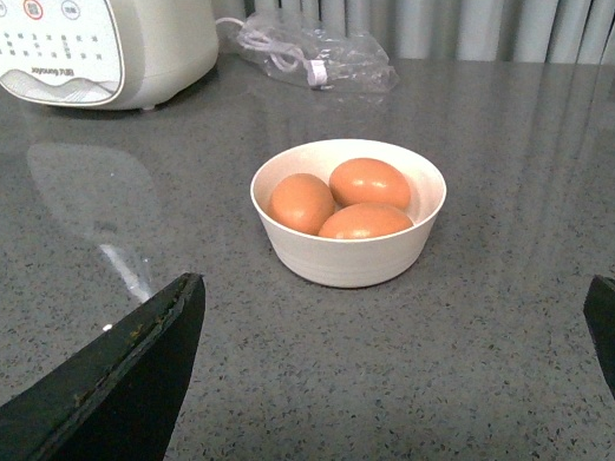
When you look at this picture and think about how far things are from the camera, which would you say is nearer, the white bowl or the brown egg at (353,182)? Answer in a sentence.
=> Pretty sure it's the white bowl.
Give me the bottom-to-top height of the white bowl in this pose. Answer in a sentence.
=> Its top is 0.046 metres up.
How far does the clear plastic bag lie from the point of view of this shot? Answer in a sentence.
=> The camera is 0.630 metres from the clear plastic bag.
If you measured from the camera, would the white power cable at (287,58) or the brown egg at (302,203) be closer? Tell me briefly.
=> the brown egg
